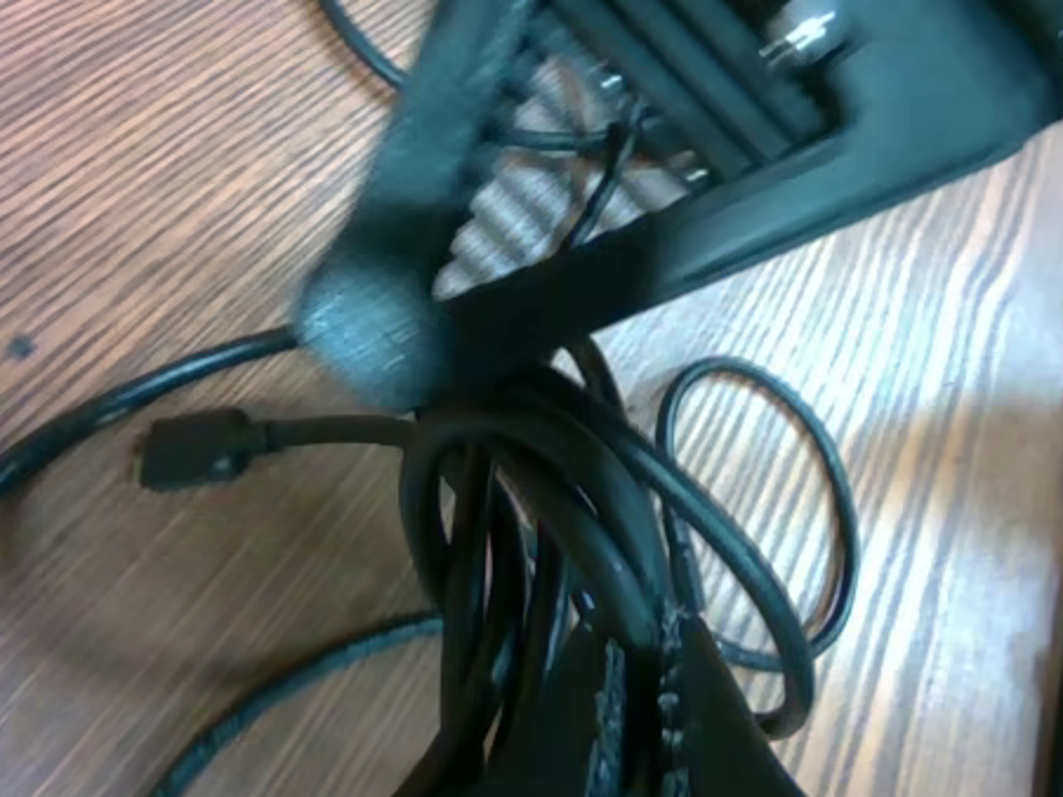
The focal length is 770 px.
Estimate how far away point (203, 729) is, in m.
0.159
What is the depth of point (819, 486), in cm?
28.3
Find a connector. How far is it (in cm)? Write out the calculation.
Position in the image: (199, 449)
Edges: (194, 413), (206, 485)
Size in pixels = sqrt((206 - 194)^2 + (485 - 413)^2) = 73 px
Real size ≈ 1.6 cm
Distance from the camera = focal length * real size / size in pixels = 770 * 1.6 / 73 = 16.9 cm
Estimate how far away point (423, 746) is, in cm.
18.2
